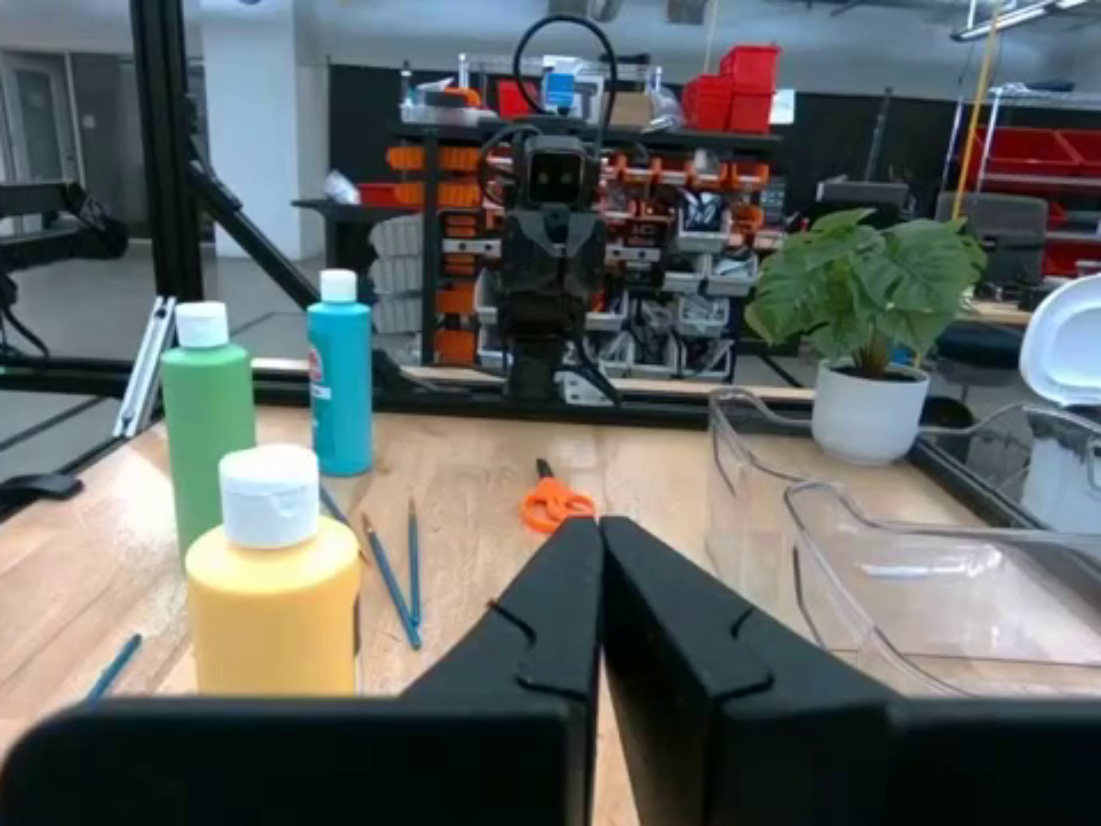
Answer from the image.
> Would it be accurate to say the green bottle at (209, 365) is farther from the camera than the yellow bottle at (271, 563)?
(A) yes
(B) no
(A)
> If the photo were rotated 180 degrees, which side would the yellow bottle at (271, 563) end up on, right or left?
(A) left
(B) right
(B)
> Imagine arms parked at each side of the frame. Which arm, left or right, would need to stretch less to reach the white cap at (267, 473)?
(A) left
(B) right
(A)
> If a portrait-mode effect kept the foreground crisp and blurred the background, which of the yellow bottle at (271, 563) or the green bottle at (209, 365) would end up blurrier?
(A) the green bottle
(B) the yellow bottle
(A)
